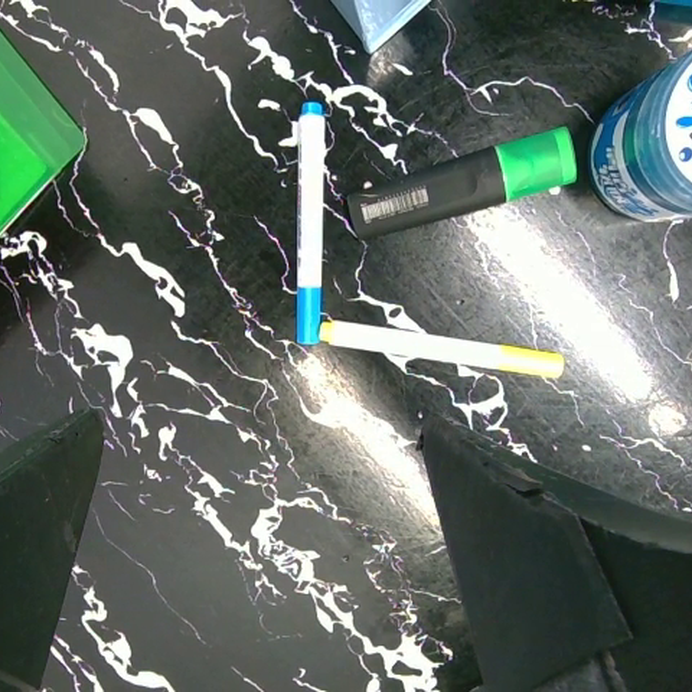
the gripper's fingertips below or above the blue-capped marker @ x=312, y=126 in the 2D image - Below.
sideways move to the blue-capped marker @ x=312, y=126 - 0.9 inches right.
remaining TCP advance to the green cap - 6.0 inches.
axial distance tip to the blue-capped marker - 7.4 inches.
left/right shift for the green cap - 4.9 inches right.
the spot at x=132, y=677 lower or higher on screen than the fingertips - Lower.
